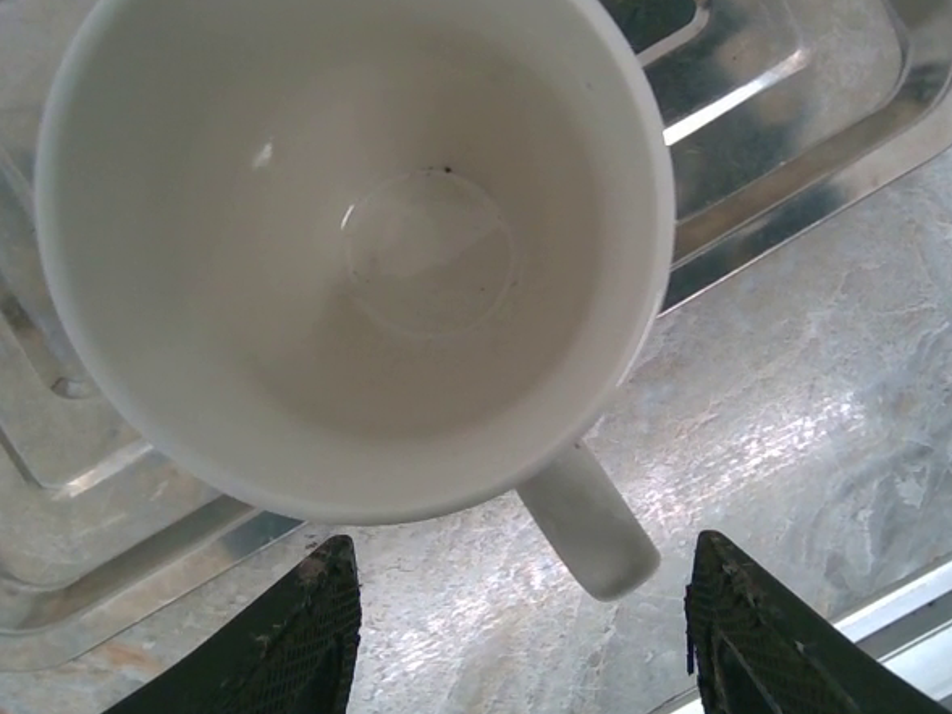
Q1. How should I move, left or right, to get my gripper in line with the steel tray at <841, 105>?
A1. Right.

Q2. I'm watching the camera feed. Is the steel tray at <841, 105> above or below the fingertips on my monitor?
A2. Above.

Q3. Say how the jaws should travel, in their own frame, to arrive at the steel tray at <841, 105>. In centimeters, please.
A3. Right by 9.3 cm, up by 5.2 cm, forward by 12.5 cm.

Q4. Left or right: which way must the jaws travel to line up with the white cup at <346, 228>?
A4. Left.

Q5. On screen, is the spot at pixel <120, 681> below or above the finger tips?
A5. Below.

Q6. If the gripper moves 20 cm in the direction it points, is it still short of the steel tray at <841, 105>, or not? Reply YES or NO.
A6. NO.

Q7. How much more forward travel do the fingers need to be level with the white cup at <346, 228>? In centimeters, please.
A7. 9.0 cm.

